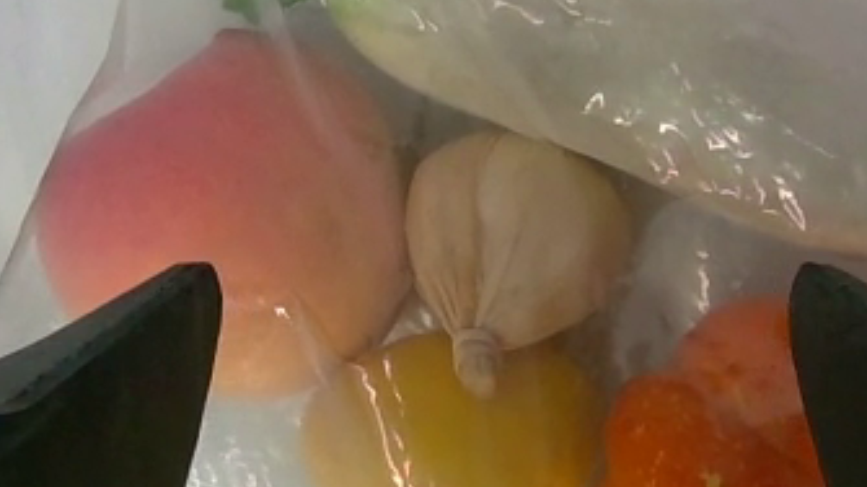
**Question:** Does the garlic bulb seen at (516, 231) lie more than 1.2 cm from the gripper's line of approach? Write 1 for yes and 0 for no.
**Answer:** 1

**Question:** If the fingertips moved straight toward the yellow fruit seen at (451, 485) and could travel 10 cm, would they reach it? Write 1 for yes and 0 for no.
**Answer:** 1

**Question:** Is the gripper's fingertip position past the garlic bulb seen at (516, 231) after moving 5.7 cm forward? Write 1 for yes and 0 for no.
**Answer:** 1

